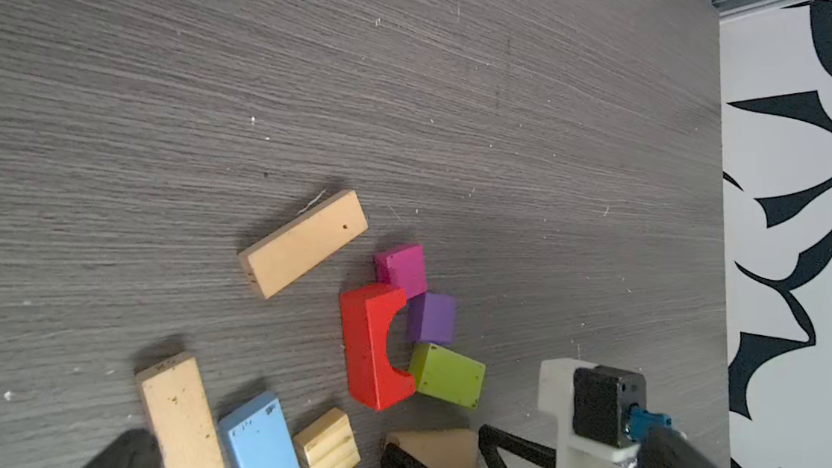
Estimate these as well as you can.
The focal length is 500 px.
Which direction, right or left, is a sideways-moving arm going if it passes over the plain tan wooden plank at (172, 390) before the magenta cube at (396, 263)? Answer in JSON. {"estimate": "right"}
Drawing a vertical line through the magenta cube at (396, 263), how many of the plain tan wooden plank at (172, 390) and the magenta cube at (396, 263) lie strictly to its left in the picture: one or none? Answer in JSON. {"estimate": "one"}
